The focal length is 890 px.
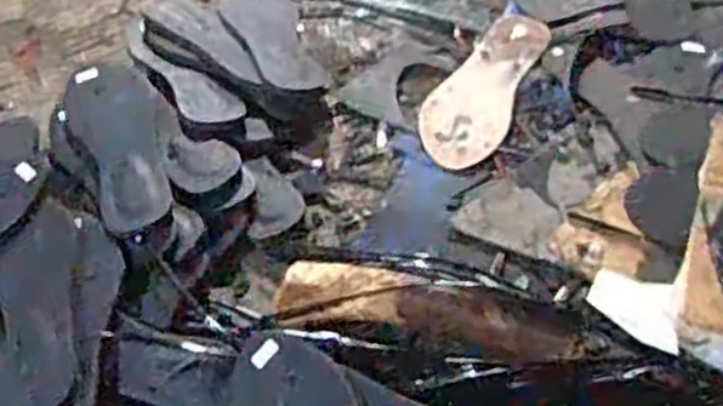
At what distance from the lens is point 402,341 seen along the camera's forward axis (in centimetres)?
76.7

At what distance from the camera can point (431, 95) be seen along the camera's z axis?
96.9cm

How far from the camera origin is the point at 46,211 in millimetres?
846

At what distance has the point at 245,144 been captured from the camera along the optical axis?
0.918m

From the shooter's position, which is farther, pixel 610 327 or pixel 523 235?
pixel 523 235

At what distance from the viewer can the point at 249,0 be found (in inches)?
42.04

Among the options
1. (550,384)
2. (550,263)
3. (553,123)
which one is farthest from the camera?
(553,123)

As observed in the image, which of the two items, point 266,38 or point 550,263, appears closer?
point 550,263

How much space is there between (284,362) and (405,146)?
29.3 centimetres

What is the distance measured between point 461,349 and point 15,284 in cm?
41.4

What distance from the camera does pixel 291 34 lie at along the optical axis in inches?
40.53

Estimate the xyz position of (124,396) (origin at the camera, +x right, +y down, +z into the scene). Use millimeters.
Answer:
(-206, 169, 767)

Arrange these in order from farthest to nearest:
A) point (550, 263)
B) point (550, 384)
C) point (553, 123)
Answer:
point (553, 123)
point (550, 263)
point (550, 384)

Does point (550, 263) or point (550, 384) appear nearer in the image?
point (550, 384)

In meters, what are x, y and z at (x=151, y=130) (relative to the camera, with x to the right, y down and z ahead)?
(-0.215, -0.074, 0.899)

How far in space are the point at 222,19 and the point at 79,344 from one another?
0.428m

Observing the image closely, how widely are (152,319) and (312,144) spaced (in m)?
0.260

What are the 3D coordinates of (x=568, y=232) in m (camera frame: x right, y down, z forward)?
(0.196, 0.028, 0.852)

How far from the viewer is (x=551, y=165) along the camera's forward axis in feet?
2.992

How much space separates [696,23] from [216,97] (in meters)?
0.556

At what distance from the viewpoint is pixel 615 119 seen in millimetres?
940

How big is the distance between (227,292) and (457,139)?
0.953 feet

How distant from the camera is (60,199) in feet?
2.792
